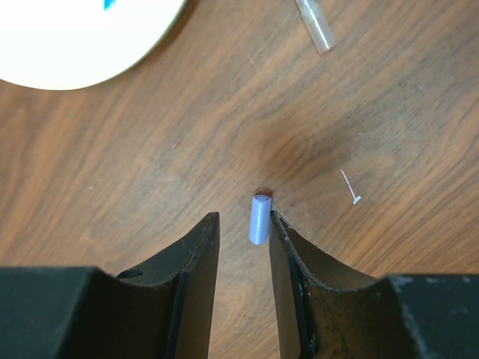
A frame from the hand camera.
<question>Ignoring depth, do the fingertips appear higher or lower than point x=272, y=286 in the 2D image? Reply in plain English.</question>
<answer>In the 2D image, the fingertips appear higher than point x=272, y=286.</answer>
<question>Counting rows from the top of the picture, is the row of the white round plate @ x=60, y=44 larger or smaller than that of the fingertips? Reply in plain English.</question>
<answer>The row number is smaller for the white round plate @ x=60, y=44.</answer>
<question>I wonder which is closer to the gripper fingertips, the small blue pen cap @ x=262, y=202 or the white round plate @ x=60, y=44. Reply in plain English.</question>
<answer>Pretty sure it's the small blue pen cap.</answer>
